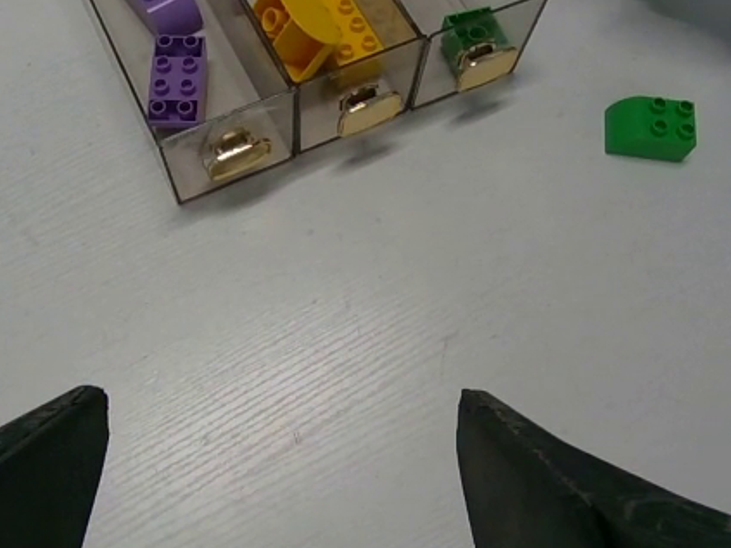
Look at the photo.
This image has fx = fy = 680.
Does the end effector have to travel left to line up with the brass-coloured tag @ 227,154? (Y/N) Y.
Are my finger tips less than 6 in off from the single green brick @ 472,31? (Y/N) N.
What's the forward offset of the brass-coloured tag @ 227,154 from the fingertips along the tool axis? 22.9 cm.
